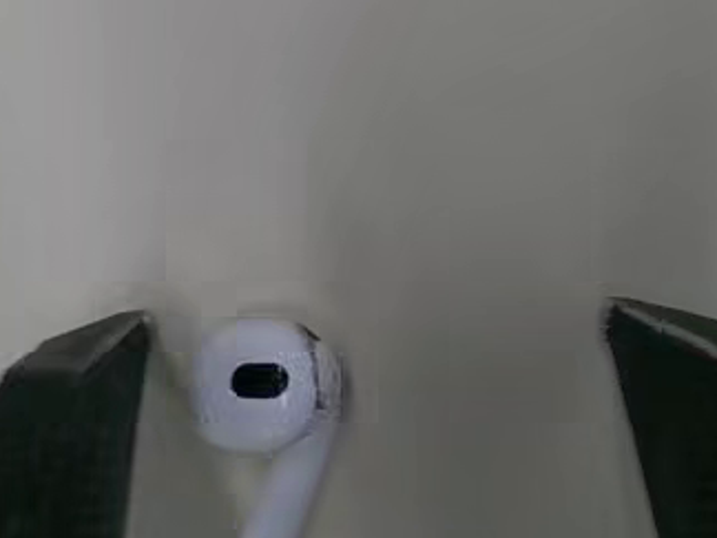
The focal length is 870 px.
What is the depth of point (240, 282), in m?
0.102
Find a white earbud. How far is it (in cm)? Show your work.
Location: (266, 377)
Endpoints: (211, 441), (333, 441)
Size in pixels = 333 - 211 = 122 px
Real size ≈ 1.4 cm
Distance = focal length × real size / size in pixels = 870 × 1.4 / 122 = 10.0 cm
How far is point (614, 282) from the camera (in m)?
0.101
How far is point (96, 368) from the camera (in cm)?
8.3
